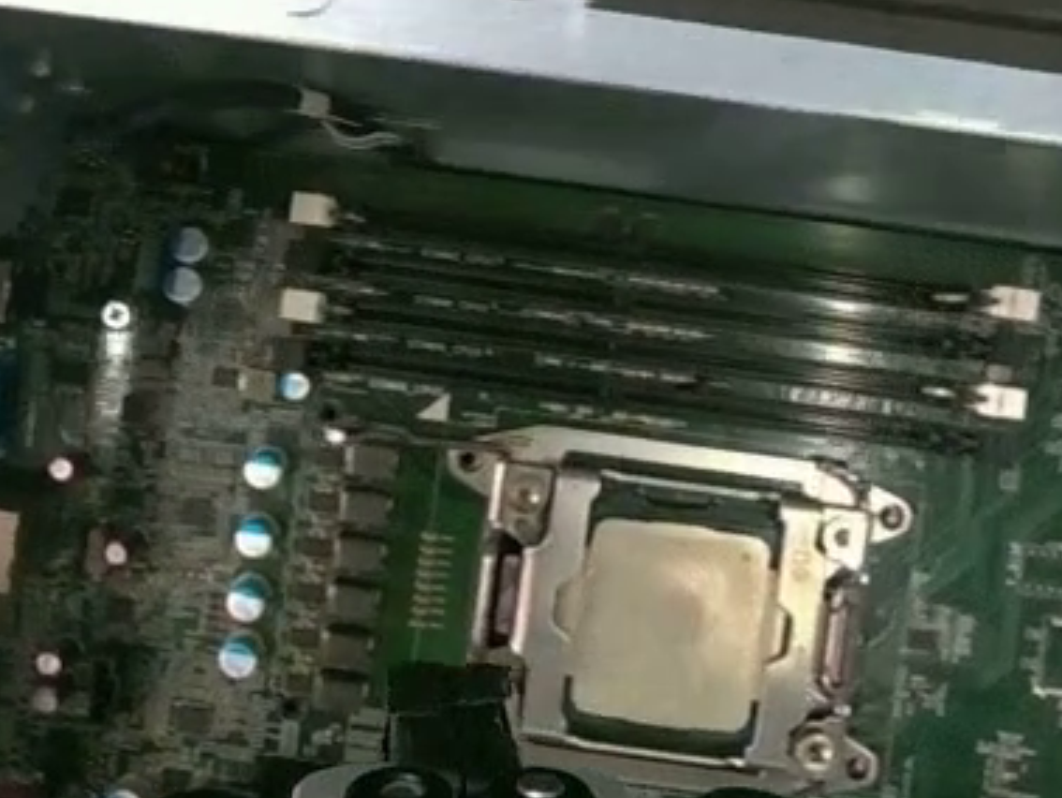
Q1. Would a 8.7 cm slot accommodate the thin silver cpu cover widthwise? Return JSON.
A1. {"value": true}

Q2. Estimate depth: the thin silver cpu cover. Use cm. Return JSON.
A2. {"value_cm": 23.8}

